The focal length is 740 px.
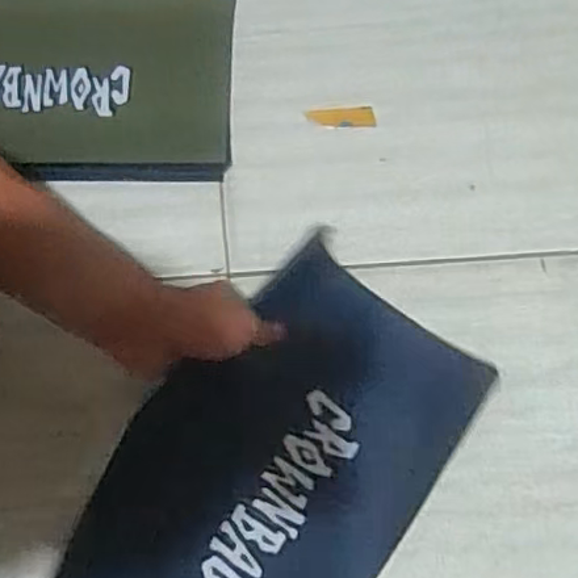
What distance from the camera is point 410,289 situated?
0.626m

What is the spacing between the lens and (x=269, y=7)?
2.250 feet

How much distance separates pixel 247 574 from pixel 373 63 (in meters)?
0.439

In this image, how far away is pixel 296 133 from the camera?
2.152 feet

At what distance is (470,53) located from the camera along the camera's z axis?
69.4 cm

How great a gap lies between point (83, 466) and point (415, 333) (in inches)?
10.69

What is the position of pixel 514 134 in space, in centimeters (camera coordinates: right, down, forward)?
(19.1, -13.6, 66.8)

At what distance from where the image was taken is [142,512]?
526mm

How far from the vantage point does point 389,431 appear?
0.580 m

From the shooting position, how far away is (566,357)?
0.620m

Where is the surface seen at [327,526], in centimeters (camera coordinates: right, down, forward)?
(2.3, 16.4, 56.0)

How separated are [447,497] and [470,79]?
35.6 centimetres

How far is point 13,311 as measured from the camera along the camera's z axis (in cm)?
59.0

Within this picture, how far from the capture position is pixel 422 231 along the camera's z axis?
0.638 m

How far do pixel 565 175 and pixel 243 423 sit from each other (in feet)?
1.122

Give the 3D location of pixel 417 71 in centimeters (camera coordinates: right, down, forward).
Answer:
(11.4, -20.0, 68.3)

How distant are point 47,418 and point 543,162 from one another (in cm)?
45.9
